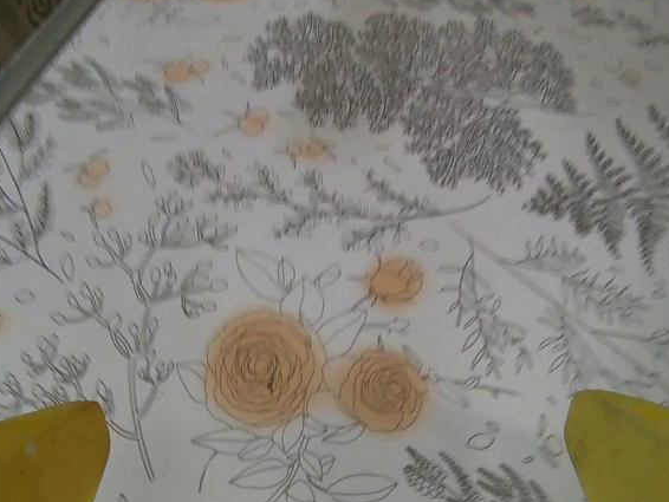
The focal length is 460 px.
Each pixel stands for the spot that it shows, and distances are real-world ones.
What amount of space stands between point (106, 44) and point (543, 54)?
215 mm

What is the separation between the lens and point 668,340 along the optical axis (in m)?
0.165

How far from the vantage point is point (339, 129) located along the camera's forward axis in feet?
0.664

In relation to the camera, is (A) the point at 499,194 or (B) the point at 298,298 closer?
(B) the point at 298,298

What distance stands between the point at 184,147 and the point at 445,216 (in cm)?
11.3

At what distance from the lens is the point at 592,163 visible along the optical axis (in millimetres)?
199

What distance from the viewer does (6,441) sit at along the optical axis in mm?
73

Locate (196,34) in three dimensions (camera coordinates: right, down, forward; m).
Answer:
(-0.069, -0.108, 0.227)

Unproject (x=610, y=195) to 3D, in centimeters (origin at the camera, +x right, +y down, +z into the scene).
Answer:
(11.5, -2.3, 19.2)

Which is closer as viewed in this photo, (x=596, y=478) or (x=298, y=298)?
(x=596, y=478)

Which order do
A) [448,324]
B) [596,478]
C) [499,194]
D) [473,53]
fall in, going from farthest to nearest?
[473,53]
[499,194]
[448,324]
[596,478]

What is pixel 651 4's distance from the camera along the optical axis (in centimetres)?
24.9

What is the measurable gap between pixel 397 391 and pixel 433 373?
14 millimetres

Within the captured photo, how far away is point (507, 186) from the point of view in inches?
7.55

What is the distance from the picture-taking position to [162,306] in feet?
0.535

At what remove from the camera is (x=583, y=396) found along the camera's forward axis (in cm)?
8.9

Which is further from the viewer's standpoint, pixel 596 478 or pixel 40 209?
pixel 40 209

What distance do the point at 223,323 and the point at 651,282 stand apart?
16.0cm

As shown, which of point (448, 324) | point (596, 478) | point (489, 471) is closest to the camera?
point (596, 478)

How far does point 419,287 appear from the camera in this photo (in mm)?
170

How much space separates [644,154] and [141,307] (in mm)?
218

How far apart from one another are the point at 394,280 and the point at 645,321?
0.092m

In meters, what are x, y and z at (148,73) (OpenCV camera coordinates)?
(-0.087, -0.083, 0.213)
